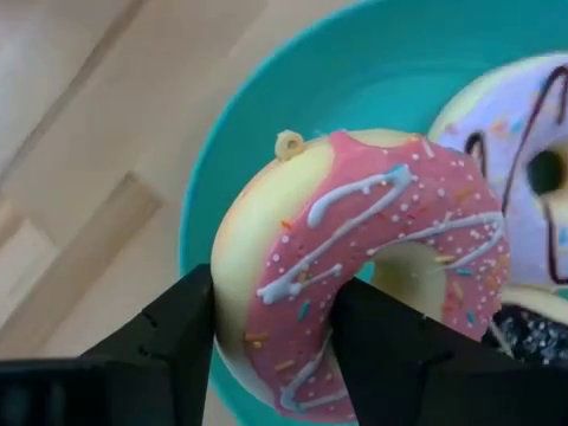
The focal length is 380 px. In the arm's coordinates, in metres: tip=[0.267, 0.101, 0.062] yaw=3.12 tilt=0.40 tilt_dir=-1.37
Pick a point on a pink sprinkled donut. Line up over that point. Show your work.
Pink sprinkled donut: at (367, 247)
Spot straight below the gripper: (275, 285)
Gap right in the picture: about 0.022 m
Gap up in the picture: about 0.011 m
Picture right, in the arm's axes = (cos(yaw), sin(yaw)) = (cos(3.12), sin(3.12)) = (-1.000, 0.022)
Picture up, in the arm's axes = (-sin(yaw), cos(yaw)) = (-0.022, -1.000)
Move = gap right * picture right + gap up * picture up = 0.022 * (-1.000, 0.022) + 0.011 * (-0.022, -1.000) = (-0.022, -0.011) m
New position = tip + move = (0.267, 0.101) + (-0.022, -0.011) = (0.245, 0.090) m
Length of the move = sqrt((-0.022)^2 + (-0.011)^2) = 0.025 m
Lined up before moving (within 0.02 m)? 0.025 >= 0.02, so no
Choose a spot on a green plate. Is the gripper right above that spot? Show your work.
Green plate: at (249, 154)
Spot straight below the gripper: (275, 285)
Gap right in the picture: about -0.011 m
Gap up in the picture: about 0.048 m
Picture right, in the arm's axes = (cos(yaw), sin(yaw)) = (cos(3.12), sin(3.12)) = (-1.000, 0.022)
Picture up, in the arm's axes = (-sin(yaw), cos(yaw)) = (-0.022, -1.000)
Move = gap right * picture right + gap up * picture up = -0.011 * (-1.000, 0.022) + 0.048 * (-0.022, -1.000) = (0.010, -0.048) m
New position = tip + move = (0.267, 0.101) + (0.010, -0.048) = (0.277, 0.053) m
Length of the move = sqrt(0.010^2 + (-0.048)^2) = 0.049 m
Lined up (within 0.02 m)? 0.049 >= 0.02, so no
